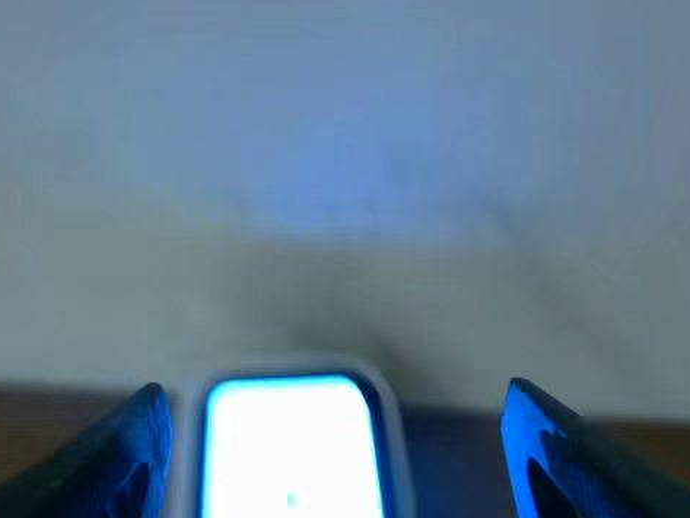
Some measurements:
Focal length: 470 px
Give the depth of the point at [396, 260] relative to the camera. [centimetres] About 22.2 cm
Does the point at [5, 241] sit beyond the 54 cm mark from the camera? No
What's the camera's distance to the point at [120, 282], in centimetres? About 23.3 cm
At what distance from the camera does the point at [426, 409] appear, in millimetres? About 272 mm
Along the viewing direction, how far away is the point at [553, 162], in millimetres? About 196 mm
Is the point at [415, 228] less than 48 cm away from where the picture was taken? Yes
